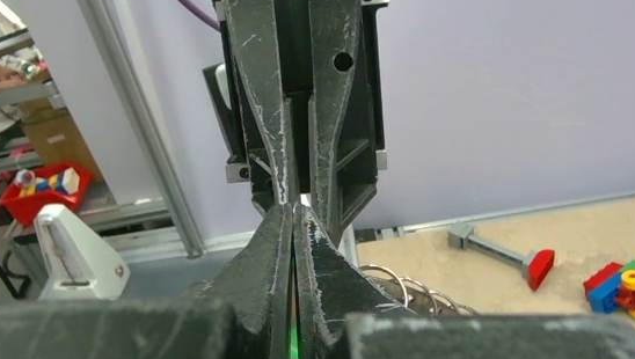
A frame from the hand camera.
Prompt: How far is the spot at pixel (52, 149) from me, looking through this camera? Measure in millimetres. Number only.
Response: 1208

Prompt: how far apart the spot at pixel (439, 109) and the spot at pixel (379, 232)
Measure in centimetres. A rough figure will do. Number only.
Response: 26

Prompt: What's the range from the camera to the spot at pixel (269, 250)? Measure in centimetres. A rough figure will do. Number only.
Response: 11

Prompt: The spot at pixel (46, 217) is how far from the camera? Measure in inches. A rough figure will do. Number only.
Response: 30

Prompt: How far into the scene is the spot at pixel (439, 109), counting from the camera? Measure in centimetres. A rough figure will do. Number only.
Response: 83

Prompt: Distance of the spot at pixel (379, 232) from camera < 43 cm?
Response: no

